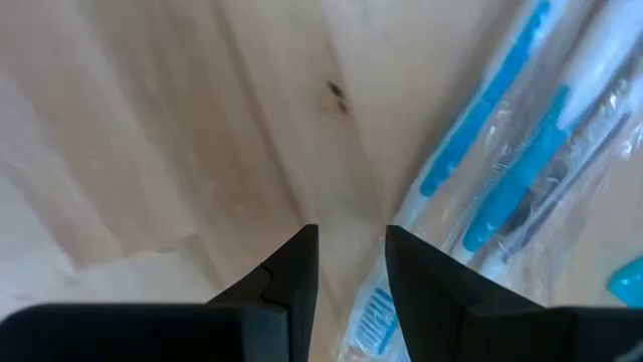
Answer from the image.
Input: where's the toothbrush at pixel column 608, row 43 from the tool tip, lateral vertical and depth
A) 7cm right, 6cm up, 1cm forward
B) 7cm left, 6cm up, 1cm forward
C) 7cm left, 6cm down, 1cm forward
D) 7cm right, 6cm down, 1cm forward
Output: A) 7cm right, 6cm up, 1cm forward
